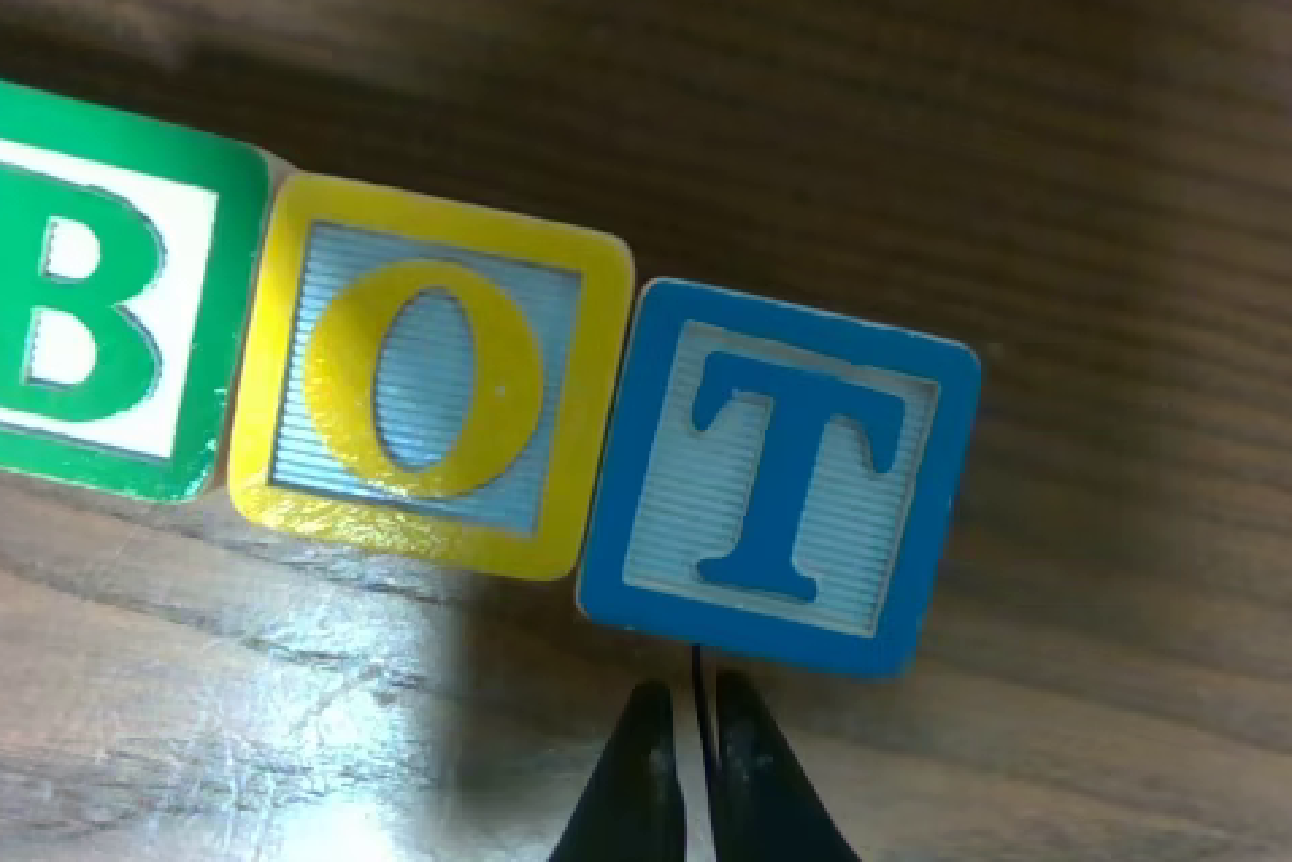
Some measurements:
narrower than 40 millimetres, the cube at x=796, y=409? Yes
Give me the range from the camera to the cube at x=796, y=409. 74 millimetres
